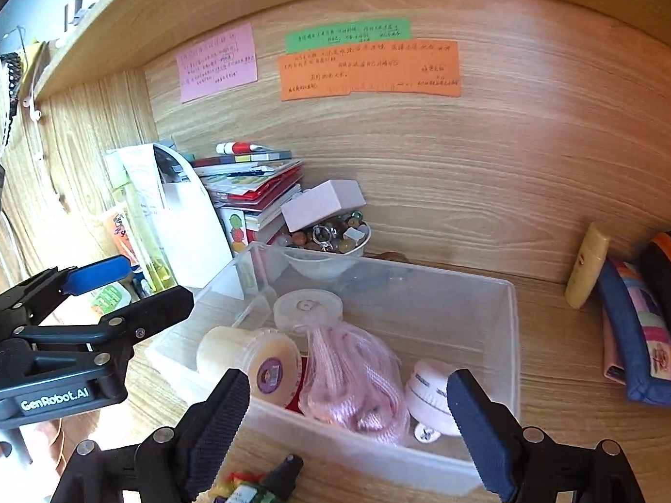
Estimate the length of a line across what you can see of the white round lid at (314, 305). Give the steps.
Physical size ≈ 6.5 cm
Endpoints: (275, 322), (338, 296)
Apparent size = √((338 - 275)² + (322 - 296)²) = 68 px
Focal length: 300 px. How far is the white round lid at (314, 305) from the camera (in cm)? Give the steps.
Depth = focal length × physical size / apparent size = 300 × 6.5 / 68 = 28.7 cm
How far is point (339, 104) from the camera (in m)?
0.292
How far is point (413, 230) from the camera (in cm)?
36.3
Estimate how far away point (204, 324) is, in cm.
24.8
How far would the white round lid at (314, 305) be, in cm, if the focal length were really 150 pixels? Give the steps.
Depth = focal length × physical size / apparent size = 150 × 6.5 / 68 = 14.3 cm
